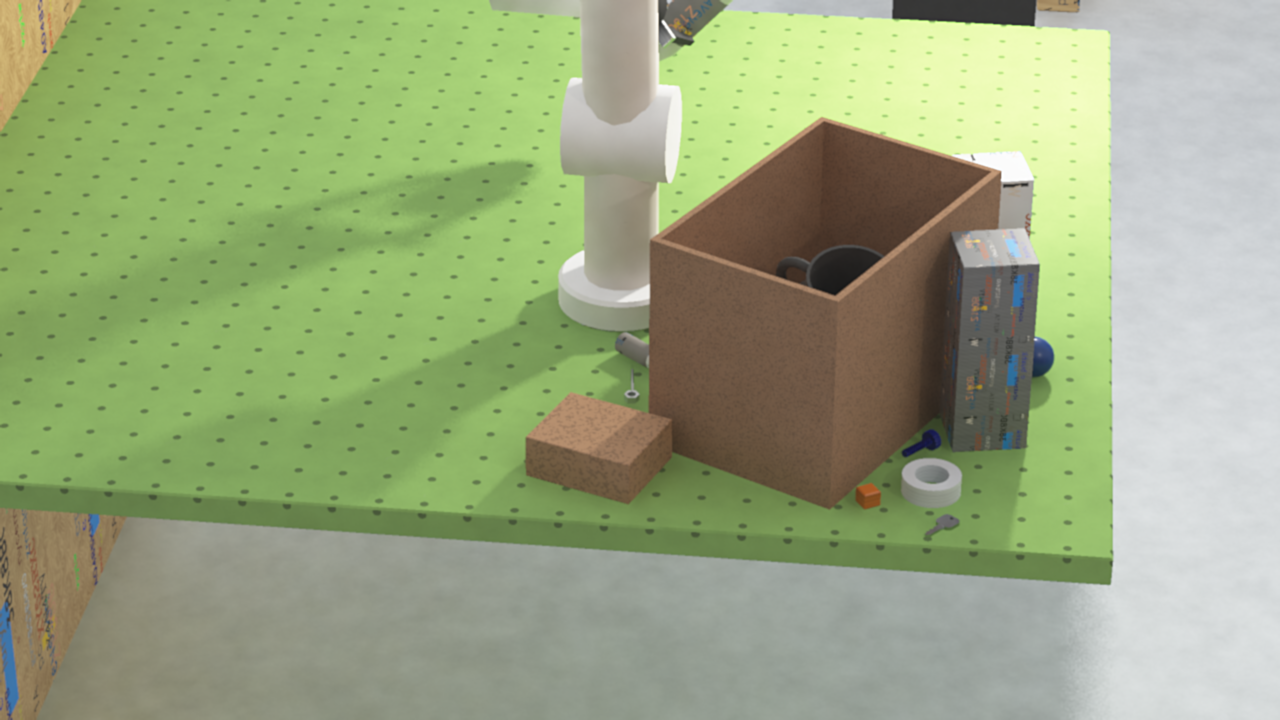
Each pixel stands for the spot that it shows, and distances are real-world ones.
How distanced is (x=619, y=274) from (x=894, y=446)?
359mm

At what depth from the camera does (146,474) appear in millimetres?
3108

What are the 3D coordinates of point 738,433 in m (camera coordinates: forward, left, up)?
(3.086, -0.091, -0.068)

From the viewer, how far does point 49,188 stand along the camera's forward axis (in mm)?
3589

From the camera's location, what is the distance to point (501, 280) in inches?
134.74

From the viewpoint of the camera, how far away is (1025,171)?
3.279 metres

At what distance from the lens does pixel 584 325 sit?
3342 millimetres

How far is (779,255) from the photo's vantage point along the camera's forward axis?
128.12 inches

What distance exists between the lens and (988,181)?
3143 millimetres

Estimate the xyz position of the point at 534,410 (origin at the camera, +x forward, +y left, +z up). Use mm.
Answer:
(3207, 101, -48)

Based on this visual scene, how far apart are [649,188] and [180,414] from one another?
508 mm

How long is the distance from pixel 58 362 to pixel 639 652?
1077mm

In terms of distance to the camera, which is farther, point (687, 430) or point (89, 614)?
point (89, 614)

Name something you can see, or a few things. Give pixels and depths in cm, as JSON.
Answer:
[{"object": "box", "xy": [989, 339], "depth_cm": 308.5}]

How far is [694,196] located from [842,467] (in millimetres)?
602

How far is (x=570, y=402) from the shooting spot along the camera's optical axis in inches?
123.53

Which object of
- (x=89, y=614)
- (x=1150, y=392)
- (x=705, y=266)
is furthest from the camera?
(x=1150, y=392)

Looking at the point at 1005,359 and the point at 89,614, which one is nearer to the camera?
the point at 1005,359
